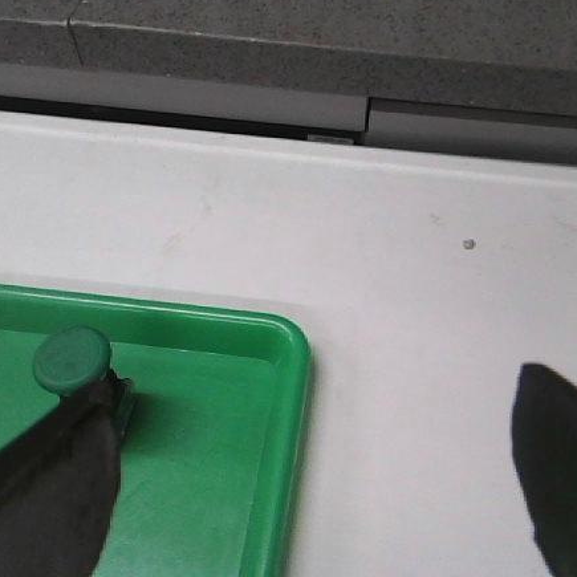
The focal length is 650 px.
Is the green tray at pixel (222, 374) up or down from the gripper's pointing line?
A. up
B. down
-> B
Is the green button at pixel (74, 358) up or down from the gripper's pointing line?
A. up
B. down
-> B
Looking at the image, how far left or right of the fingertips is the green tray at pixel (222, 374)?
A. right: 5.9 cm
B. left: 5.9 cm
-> B
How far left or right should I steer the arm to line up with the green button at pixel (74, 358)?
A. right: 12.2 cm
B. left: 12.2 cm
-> B
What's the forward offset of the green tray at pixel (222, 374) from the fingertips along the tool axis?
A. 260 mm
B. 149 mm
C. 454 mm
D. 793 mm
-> A
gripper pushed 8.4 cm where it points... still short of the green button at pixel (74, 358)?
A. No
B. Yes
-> B
